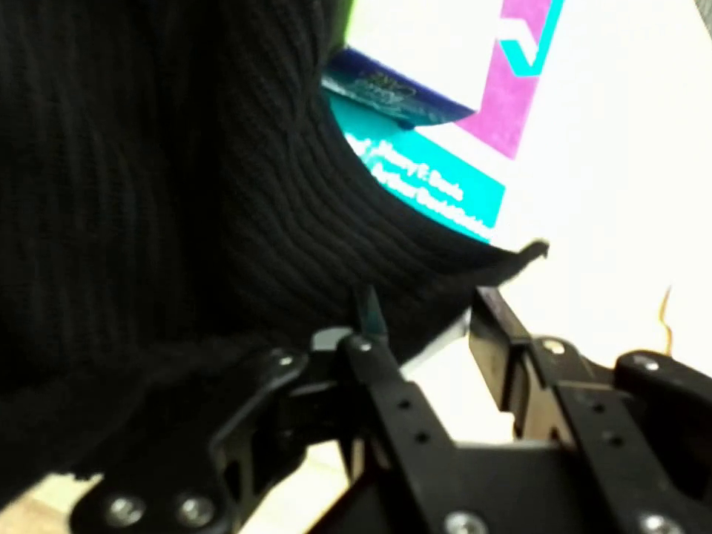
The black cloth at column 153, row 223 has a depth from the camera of 15.5 cm.
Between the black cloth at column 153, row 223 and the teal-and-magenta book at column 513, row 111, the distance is 16.4 cm.
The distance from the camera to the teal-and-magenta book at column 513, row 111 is 24.2 cm.
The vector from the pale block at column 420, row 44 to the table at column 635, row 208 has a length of 22.4 cm.
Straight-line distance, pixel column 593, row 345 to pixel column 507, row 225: 10.2 cm.
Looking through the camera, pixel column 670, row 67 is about 34.1 cm away.
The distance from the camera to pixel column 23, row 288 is 13.8 cm.
